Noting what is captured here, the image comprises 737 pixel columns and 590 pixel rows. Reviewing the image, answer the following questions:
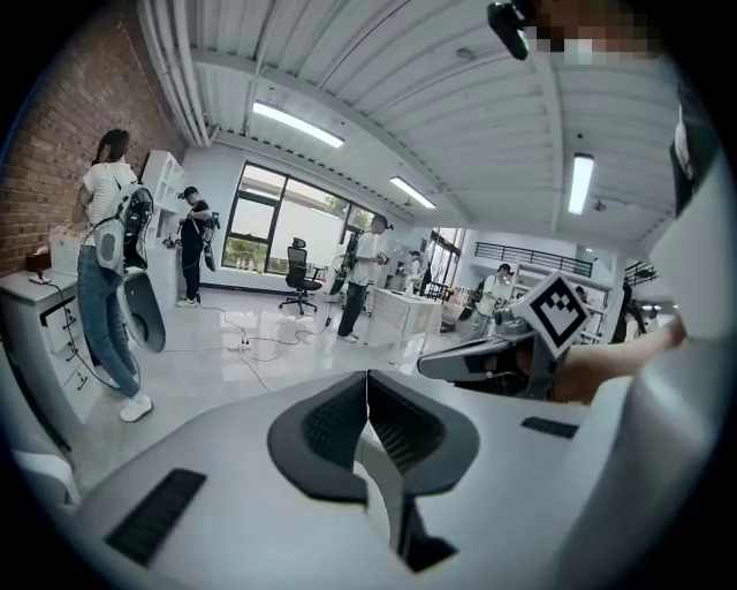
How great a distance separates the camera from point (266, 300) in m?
2.842

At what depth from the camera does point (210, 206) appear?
7.269 ft

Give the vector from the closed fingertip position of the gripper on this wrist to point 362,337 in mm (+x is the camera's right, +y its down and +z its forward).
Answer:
(-45, 640, 2341)

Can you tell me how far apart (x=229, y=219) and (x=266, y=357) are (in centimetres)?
274.4

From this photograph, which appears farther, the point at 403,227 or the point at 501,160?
the point at 403,227

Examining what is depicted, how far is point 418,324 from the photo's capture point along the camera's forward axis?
201.1 centimetres

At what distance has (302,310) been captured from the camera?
8.890 ft

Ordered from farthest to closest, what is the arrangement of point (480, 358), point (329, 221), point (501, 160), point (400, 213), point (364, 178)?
point (400, 213) → point (329, 221) → point (364, 178) → point (501, 160) → point (480, 358)

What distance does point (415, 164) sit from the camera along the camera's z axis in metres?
2.183

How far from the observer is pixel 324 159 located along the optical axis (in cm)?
278.1

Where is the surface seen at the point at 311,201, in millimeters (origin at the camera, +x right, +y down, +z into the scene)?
(-1156, -1917, 3469)

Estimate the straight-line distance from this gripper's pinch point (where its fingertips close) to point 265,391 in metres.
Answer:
1.380

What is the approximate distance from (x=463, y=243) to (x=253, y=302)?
5880 millimetres

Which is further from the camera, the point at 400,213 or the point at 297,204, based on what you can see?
the point at 400,213

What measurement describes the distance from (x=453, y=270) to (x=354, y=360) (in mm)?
4784

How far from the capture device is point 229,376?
1046 millimetres

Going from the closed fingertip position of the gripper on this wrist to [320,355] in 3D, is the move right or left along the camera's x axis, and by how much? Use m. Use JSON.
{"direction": "left", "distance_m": 0.472}

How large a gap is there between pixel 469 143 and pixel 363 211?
3.016 meters

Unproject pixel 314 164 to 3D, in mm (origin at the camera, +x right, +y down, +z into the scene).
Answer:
(-981, -2471, 2941)

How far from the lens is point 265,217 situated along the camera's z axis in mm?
3016

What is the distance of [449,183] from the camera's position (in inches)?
102.91

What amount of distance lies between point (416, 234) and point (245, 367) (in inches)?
207.85

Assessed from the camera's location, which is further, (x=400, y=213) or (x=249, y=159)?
(x=400, y=213)

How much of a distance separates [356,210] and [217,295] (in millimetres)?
3519

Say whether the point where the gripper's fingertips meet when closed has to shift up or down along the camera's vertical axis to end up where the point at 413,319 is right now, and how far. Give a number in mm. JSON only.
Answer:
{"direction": "down", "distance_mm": 291}

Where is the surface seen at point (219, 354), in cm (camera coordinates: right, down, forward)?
(-127.4, 57.5, 121.2)

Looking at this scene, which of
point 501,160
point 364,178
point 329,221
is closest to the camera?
point 501,160
